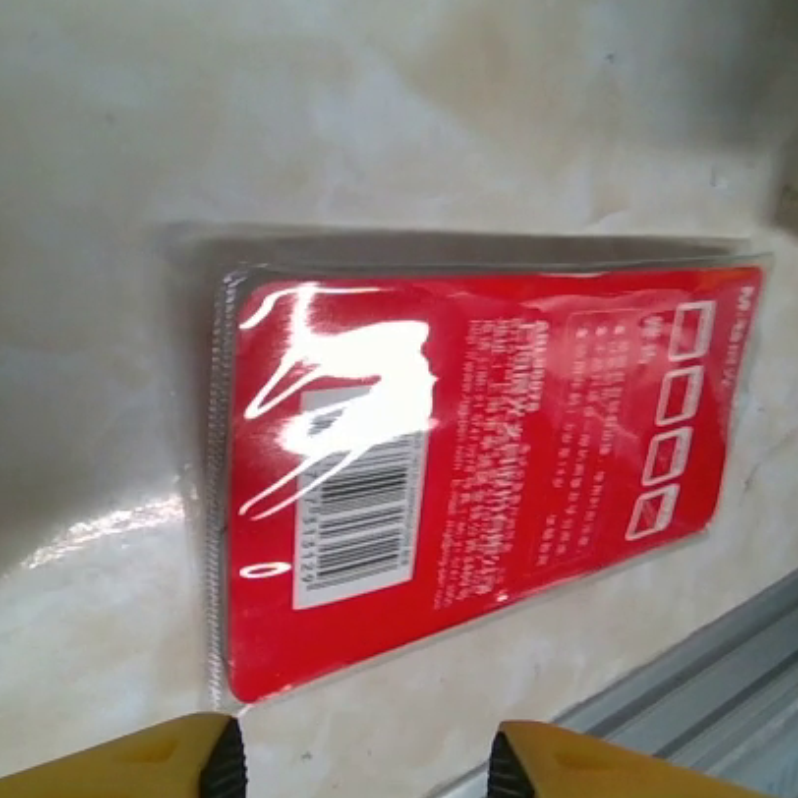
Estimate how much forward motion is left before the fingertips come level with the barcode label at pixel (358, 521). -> 5.6 centimeters.
